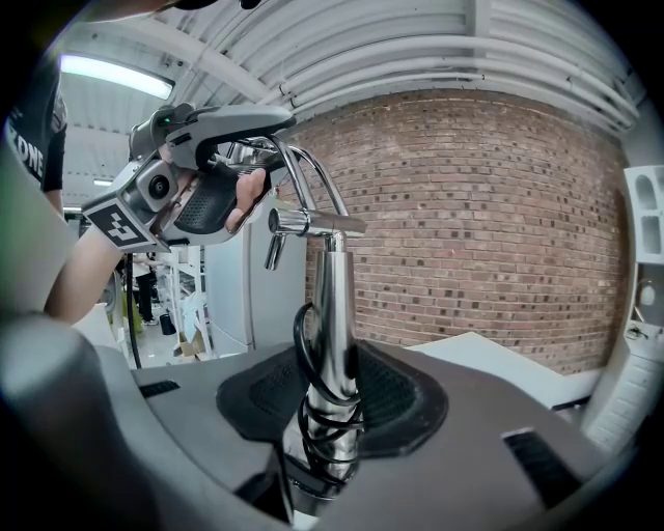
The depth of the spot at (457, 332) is 77cm.
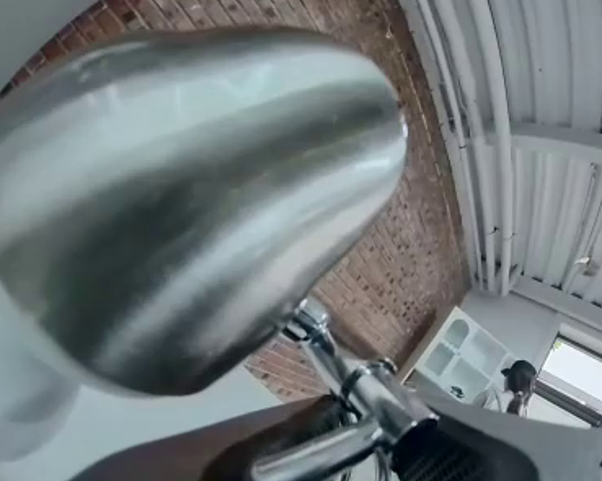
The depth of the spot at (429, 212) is 161cm.
